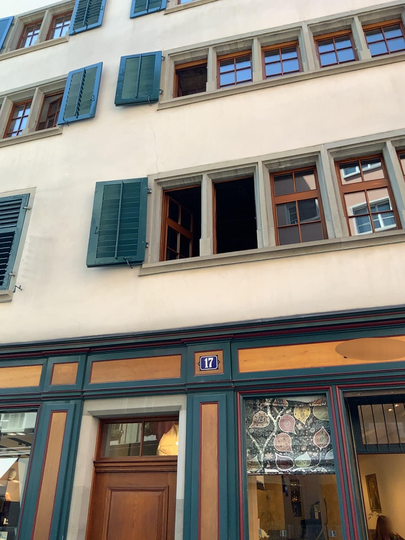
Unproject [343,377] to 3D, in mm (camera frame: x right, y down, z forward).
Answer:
(1366, 1060, 4387)

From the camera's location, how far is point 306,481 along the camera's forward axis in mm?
4242

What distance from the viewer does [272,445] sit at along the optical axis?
4430mm

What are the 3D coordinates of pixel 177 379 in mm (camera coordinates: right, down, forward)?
(-281, 1195, 4852)

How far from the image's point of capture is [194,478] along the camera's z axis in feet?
14.3

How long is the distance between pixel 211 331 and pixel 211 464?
132cm

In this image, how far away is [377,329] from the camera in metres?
4.45

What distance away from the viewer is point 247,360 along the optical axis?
4727mm

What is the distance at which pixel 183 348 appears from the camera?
4934mm

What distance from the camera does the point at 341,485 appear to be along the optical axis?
3990 mm

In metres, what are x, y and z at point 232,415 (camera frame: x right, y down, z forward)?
(0.29, 1.48, 4.55)

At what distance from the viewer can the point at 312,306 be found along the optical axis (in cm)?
484

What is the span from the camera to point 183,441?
457 centimetres

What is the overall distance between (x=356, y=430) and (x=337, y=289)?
1.42 metres
